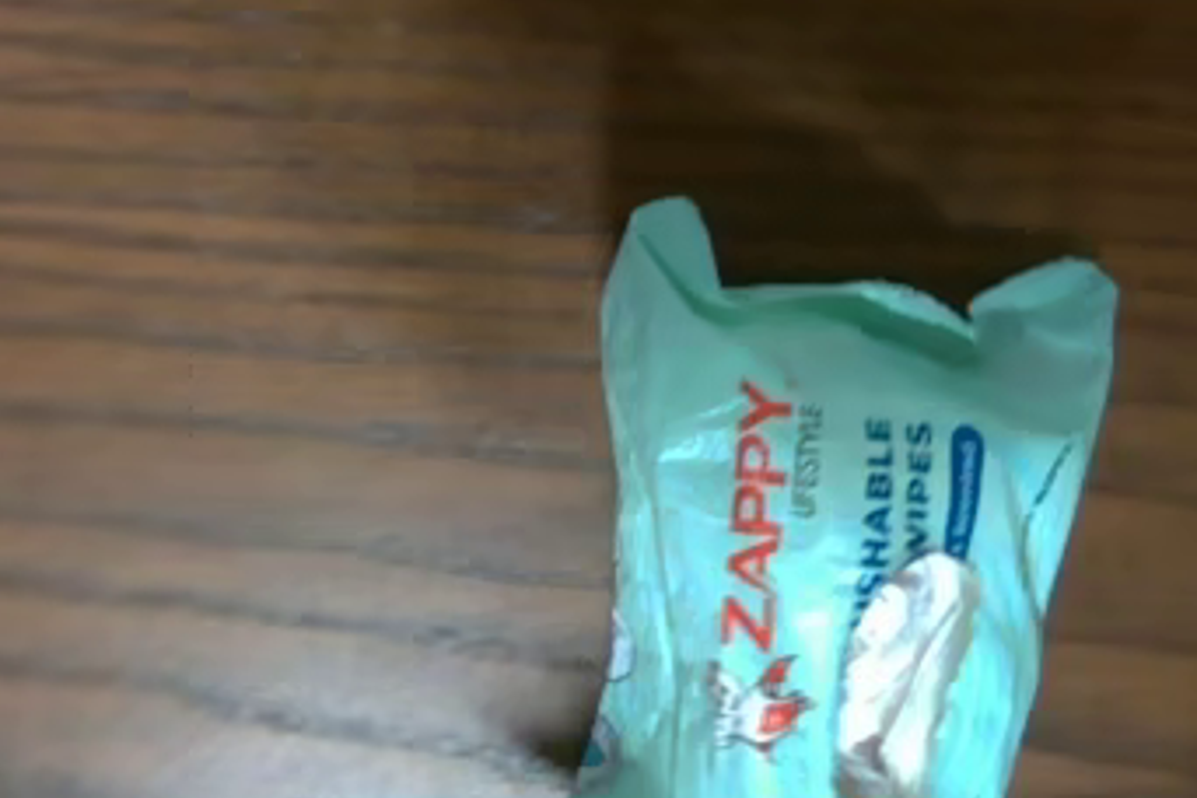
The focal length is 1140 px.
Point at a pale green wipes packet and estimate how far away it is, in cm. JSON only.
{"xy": [852, 425], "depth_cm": 13.8}
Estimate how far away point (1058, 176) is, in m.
0.170
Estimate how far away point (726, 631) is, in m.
0.140
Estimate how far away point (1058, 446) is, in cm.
14.7
